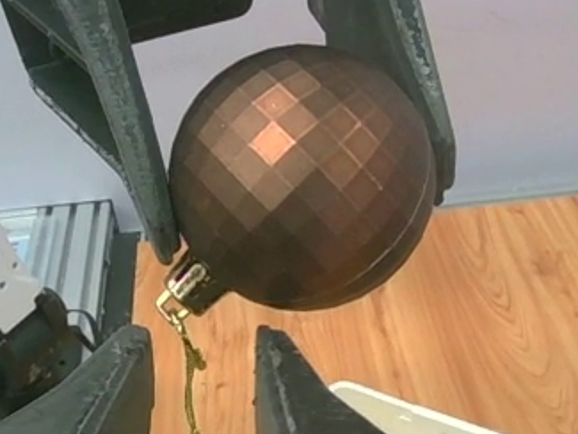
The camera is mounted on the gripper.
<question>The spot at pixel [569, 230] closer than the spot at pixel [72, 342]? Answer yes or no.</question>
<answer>no</answer>
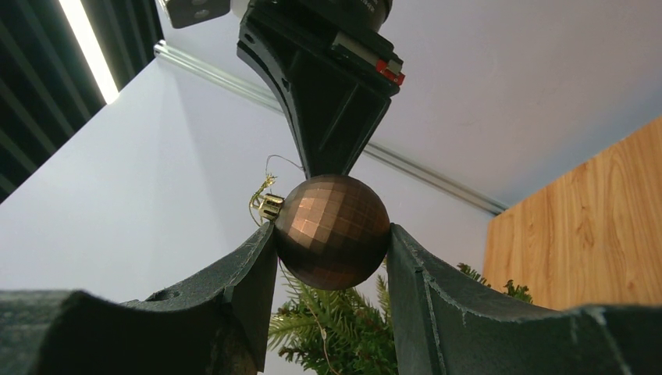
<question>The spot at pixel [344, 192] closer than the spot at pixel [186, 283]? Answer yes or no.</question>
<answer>no</answer>
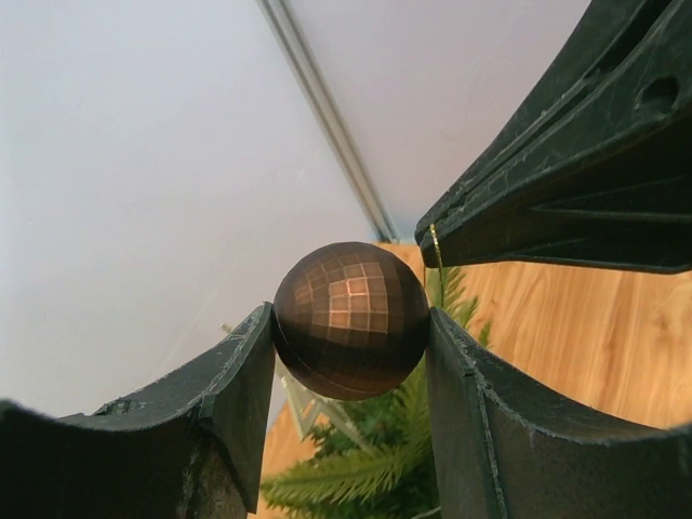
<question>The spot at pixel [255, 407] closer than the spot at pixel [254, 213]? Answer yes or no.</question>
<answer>yes</answer>
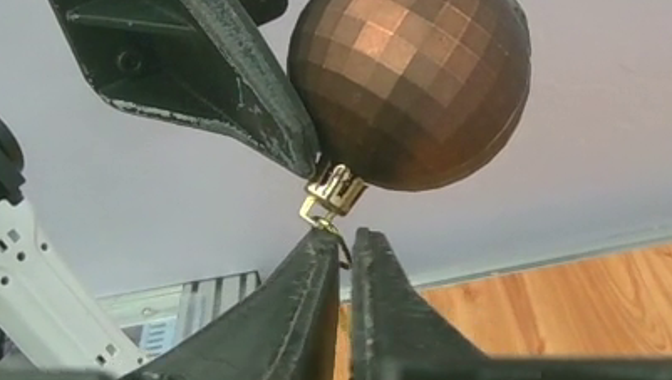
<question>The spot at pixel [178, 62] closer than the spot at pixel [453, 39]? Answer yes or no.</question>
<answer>no</answer>
